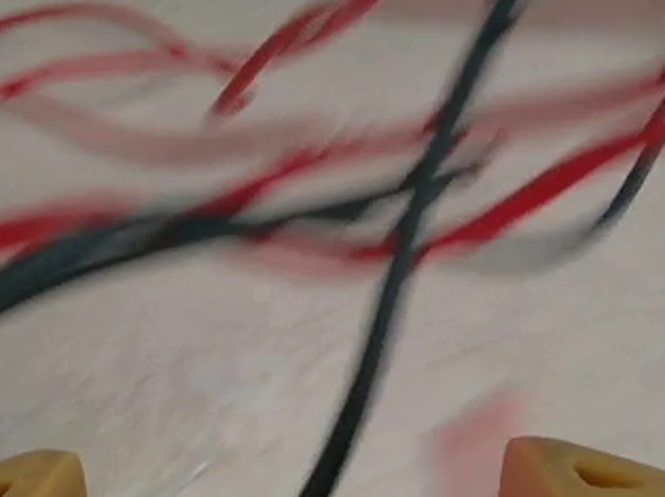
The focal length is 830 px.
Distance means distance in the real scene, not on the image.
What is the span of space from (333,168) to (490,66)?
98mm

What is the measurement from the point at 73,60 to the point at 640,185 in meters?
0.236

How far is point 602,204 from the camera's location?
0.337 metres

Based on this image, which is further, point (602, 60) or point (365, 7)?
point (602, 60)

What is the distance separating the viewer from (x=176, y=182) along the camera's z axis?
0.253 meters

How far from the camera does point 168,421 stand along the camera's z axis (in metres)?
0.225

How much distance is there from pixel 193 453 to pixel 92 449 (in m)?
0.027

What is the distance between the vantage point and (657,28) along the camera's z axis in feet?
1.327

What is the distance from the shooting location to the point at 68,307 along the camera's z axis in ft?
0.732

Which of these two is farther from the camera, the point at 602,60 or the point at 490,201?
the point at 602,60

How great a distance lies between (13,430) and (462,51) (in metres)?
0.223

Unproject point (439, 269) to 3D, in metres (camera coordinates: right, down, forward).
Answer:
(0.036, 0.007, 0.287)

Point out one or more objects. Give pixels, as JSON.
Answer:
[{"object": "black cable", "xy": [394, 290]}]

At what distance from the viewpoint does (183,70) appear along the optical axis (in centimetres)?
26.9

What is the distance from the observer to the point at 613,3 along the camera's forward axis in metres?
0.396

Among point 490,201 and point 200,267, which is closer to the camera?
point 200,267

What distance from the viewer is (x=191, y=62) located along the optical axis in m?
0.271

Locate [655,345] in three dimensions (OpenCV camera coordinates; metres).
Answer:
(0.120, 0.036, 0.320)
